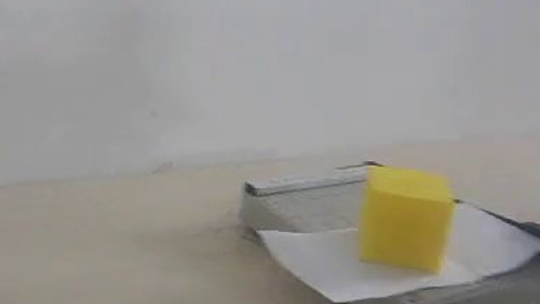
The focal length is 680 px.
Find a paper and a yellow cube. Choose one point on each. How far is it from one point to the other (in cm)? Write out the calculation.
Paper: at (485, 248), depth: about 59.0 cm
Yellow cube: at (407, 212), depth: about 52.3 cm
Difference in the image plane: about 8.9 cm
Depth difference = 59.0 - 52.3 = 6.7 cm
Total distance = sqrt(difference in the image plane^2 + depth difference^2) = sqrt(8.9^2 + 6.7^2) = 11.1 cm
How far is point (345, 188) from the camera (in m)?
0.68
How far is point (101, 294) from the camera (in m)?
0.53
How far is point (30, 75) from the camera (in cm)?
64.8
